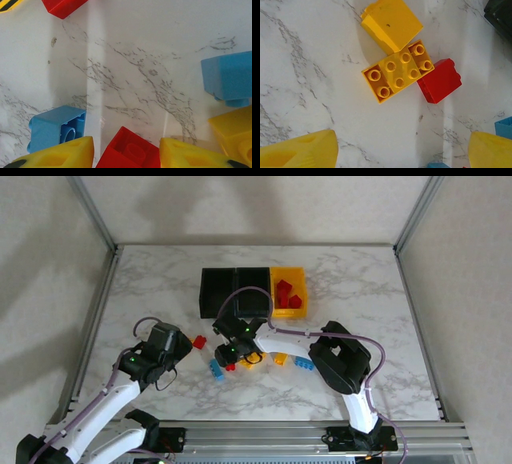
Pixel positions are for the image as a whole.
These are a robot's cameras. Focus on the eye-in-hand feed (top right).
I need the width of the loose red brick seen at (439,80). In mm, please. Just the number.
41
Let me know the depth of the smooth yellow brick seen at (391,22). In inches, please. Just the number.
6.3
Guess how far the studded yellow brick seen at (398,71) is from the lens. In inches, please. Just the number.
6.8
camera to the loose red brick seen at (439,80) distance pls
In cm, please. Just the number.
19.6
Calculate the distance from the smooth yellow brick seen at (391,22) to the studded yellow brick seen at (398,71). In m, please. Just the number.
0.042
